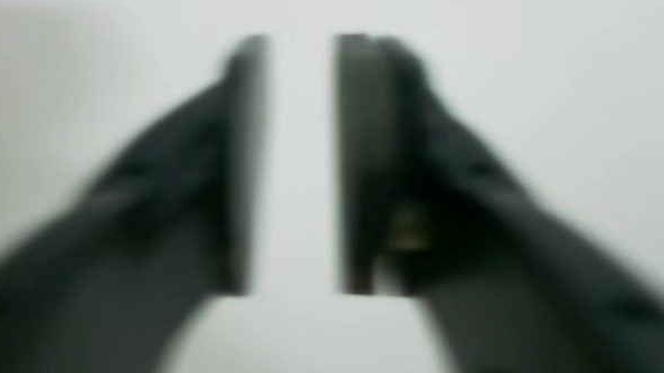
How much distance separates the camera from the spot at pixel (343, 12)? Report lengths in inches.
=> 7
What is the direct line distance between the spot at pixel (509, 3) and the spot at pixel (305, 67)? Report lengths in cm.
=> 6
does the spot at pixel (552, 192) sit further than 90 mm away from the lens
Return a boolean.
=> true
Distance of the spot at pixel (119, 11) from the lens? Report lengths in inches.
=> 8
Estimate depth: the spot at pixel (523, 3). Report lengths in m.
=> 0.17
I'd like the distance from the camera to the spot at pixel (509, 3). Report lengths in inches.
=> 7
